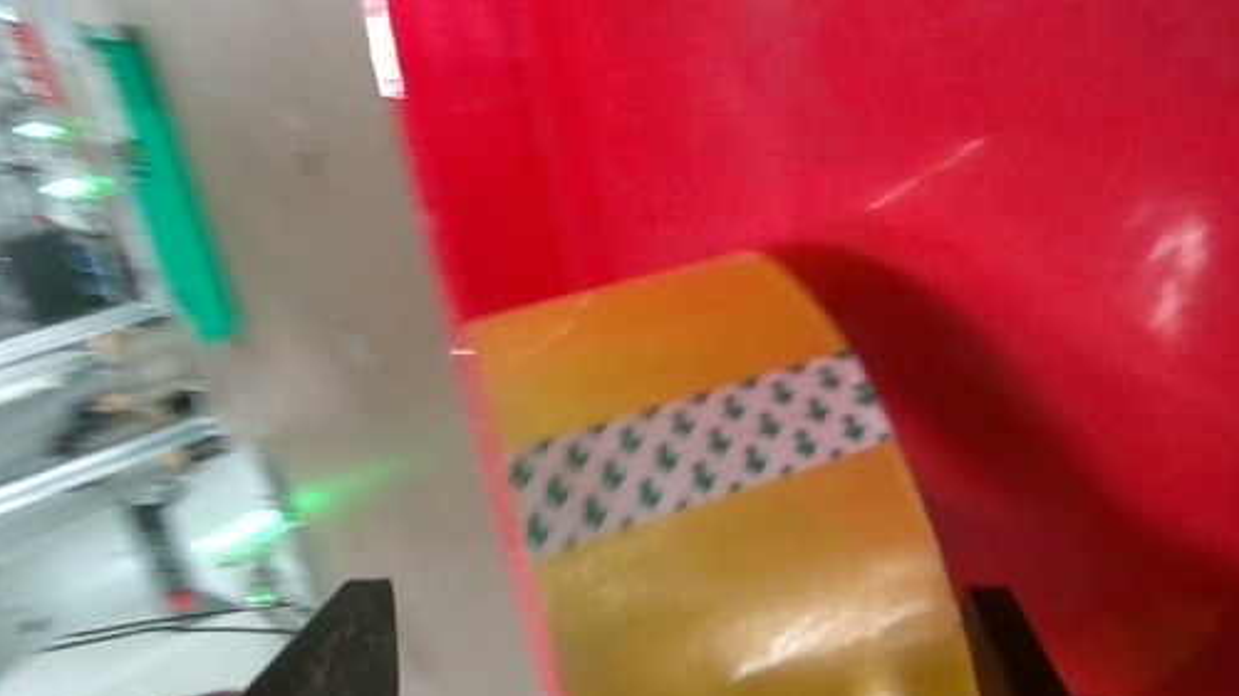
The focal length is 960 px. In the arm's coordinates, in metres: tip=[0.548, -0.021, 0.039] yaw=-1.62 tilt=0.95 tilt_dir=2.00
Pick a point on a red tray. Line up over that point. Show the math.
Red tray: at (1074, 6)
Going straight down, the gripper lands at: (858, 500)
Error right in the image ≈ 0.031 m
Error up in the image ≈ 0.102 m
Image right, in the arm's axes = (cos(yaw), sin(yaw)) = (cos(-1.62), sin(-1.62)) = (-0.049, -0.999)
Image up, in the arm's axes = (-sin(yaw), cos(yaw)) = (0.999, -0.049)
Move = error right × image right + error up × image up = 0.031 × (-0.049, -0.999) + 0.102 × (0.999, -0.049) = (0.100, -0.036) m
Goal = tip + move = (0.548, -0.021) + (0.100, -0.036) = (0.648, -0.057) m
Length of the move = √(0.100² + (-0.036)²) = 0.106 m
Lined up before the move (within 0.02 m)? 0.106 ≥ 0.02, so no
